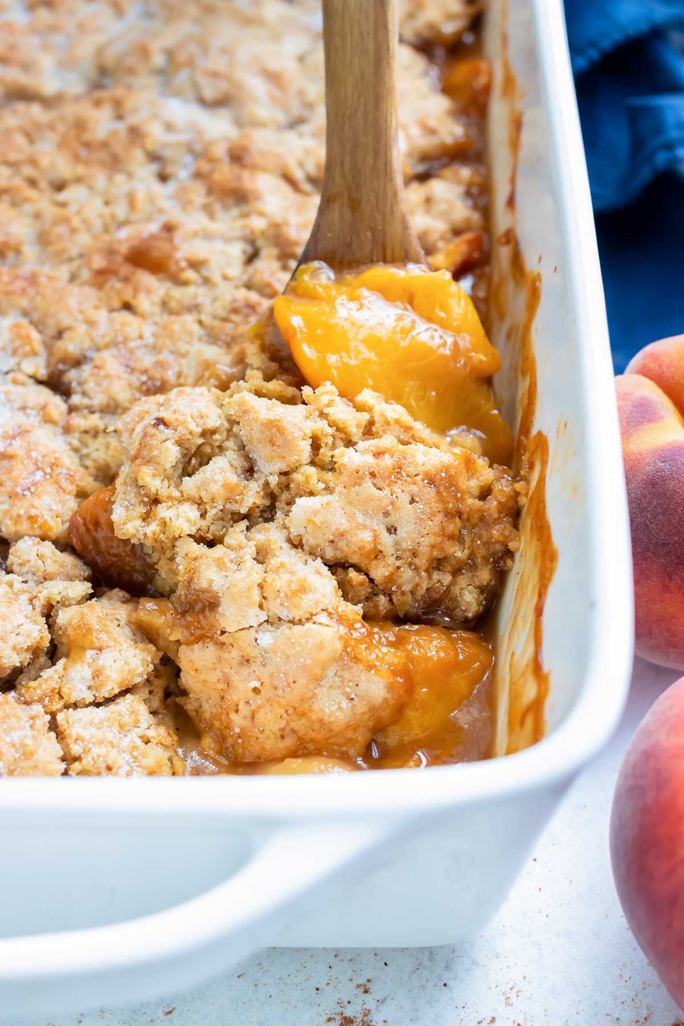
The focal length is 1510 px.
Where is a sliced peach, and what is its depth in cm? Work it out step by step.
Position in the image: (397, 345)
Edges: (288, 289), (510, 433)
Size in the image = √((510 - 288)² + (433 - 289)²) = 265 px
Real size ≈ 6.3 cm
Depth = focal length · real size / size in the image = 1510 · 6.3 / 265 = 35.9 cm
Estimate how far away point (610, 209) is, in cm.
47.0
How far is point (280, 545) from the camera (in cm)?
33.4
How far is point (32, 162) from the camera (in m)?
0.422
